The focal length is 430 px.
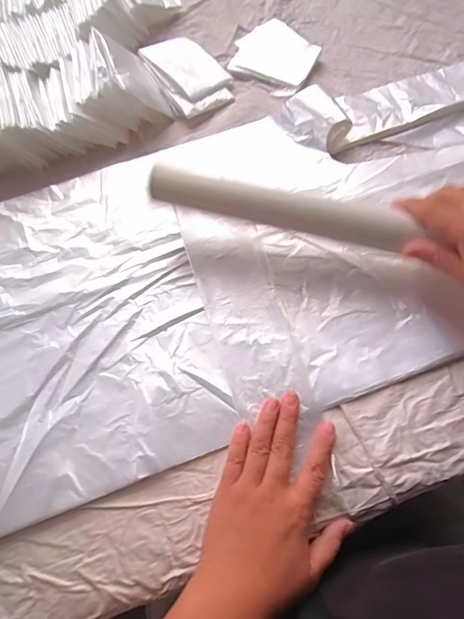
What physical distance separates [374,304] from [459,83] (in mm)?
293

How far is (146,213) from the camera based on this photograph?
0.432 meters

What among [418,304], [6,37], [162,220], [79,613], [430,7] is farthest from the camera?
[430,7]

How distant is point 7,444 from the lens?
351 millimetres

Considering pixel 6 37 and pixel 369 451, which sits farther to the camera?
pixel 6 37

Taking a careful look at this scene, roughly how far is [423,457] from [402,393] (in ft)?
0.168

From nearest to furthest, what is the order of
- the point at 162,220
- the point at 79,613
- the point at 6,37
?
the point at 79,613 < the point at 162,220 < the point at 6,37

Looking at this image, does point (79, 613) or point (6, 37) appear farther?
point (6, 37)

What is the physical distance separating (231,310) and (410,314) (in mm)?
156

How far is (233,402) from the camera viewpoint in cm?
35.7

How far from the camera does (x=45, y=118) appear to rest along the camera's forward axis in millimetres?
442

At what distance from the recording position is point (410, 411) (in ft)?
1.149

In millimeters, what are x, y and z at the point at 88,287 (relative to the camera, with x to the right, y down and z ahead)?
(-133, -20, 401)

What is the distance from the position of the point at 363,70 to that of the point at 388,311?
0.306 meters

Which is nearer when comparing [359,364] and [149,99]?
[359,364]

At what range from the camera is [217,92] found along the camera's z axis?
492mm

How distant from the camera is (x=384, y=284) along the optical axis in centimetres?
39.1

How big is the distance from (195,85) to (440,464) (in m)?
0.446

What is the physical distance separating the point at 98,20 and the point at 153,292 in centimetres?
34.2

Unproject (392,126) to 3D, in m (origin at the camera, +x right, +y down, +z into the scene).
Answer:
(0.169, -0.193, 0.458)

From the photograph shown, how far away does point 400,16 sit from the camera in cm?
53.6

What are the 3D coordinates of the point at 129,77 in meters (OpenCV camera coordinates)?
(-0.107, -0.242, 0.451)

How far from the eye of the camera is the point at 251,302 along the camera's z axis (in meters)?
0.391
